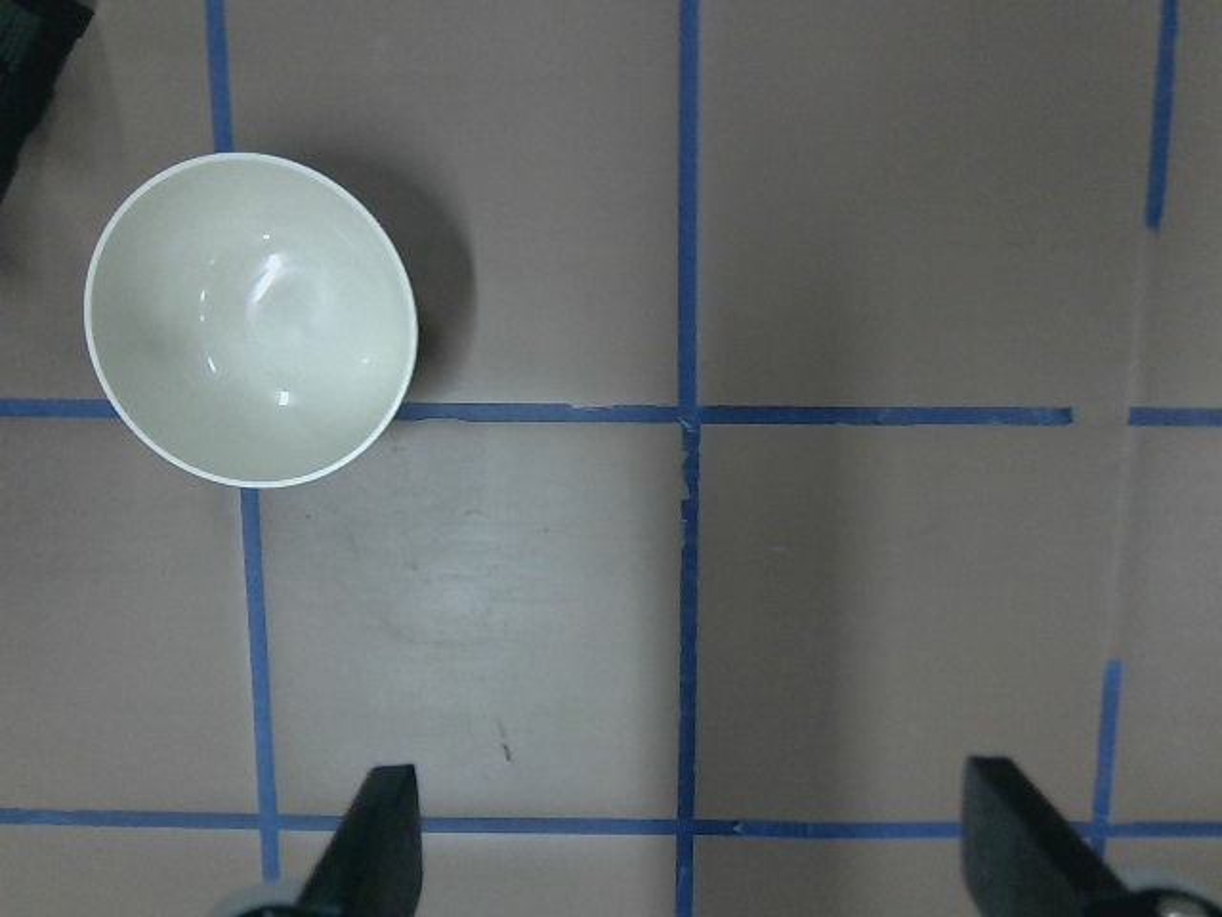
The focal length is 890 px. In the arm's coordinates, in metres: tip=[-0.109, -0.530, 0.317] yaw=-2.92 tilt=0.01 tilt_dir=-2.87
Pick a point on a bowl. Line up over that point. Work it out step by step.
Bowl: at (252, 304)
Where the gripper would land: (638, 499)
Gap right in the picture ≈ -0.200 m
Gap up in the picture ≈ 0.109 m
Picture right, in the arm's axes = (cos(yaw), sin(yaw)) = (cos(-2.92), sin(-2.92)) = (-0.976, -0.220)
Picture up, in the arm's axes = (-sin(yaw), cos(yaw)) = (0.220, -0.976)
Move = gap right × picture right + gap up × picture up = -0.200 × (-0.976, -0.220) + 0.109 × (0.220, -0.976) = (0.219, -0.062) m
New position = tip + move = (-0.109, -0.530) + (0.219, -0.062) = (0.110, -0.592) m
Distance to move = √(0.219² + (-0.062)²) = 0.228 m
Lined up already (within 0.02 m)? 0.228 ≥ 0.02, so no
